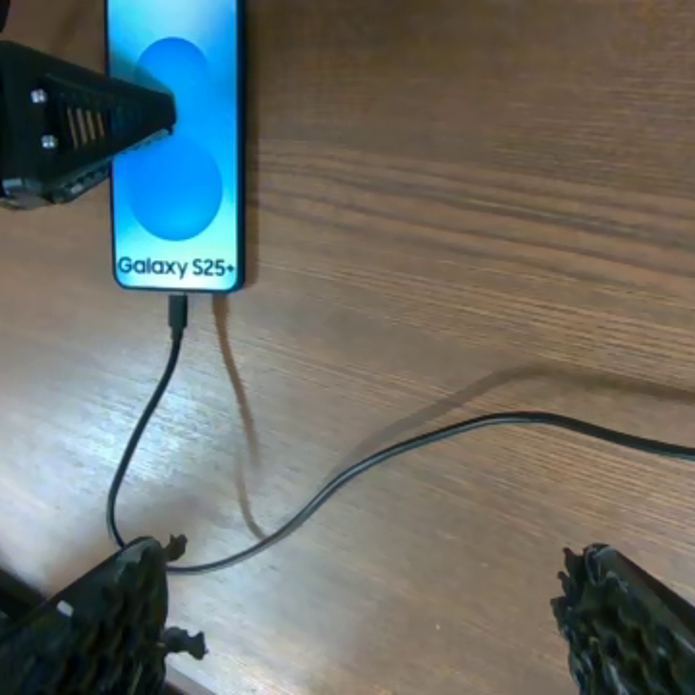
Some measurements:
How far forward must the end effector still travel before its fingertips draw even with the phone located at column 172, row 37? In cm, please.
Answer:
30.2 centimeters
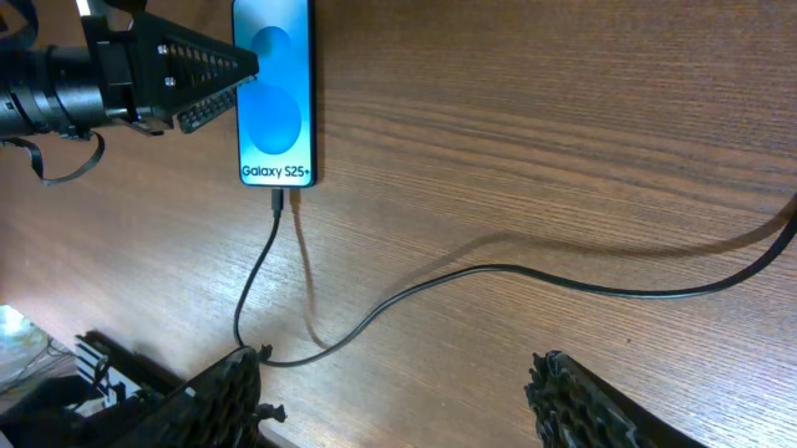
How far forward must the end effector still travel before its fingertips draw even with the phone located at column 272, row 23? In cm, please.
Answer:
30.3 centimeters
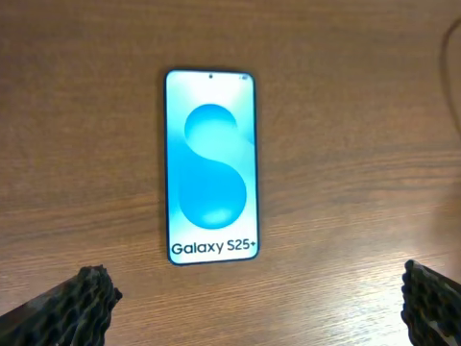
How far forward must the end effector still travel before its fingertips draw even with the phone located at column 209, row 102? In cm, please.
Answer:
18.7 centimeters
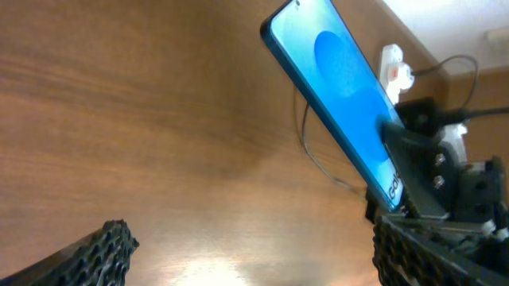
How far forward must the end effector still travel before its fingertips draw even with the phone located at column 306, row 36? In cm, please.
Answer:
9.5 centimeters
